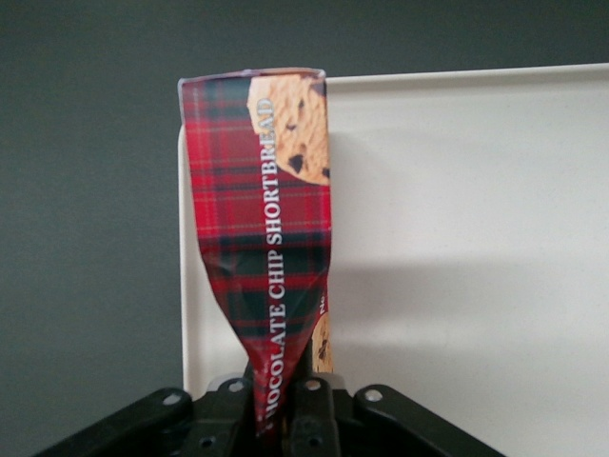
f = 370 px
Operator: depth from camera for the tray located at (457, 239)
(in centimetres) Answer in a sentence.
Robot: The distance between the lens and the tray located at (457, 239) is 20.8 cm.
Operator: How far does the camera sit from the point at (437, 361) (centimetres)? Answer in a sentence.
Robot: The distance from the camera to the point at (437, 361) is 20.7 cm.
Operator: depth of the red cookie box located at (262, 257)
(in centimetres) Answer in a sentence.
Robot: The z-distance from the camera to the red cookie box located at (262, 257) is 9.6 cm.
